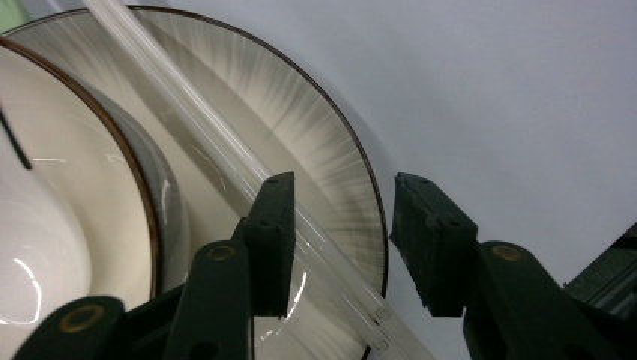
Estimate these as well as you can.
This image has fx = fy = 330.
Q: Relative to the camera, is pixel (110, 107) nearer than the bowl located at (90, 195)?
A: yep
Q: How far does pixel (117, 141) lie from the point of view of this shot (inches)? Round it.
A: 3 inches
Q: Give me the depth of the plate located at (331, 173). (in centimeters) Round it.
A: 13 centimeters
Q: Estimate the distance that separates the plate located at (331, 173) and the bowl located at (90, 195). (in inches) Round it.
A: 4 inches
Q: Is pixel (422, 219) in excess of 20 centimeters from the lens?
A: nope
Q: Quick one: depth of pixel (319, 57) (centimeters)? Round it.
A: 15 centimeters
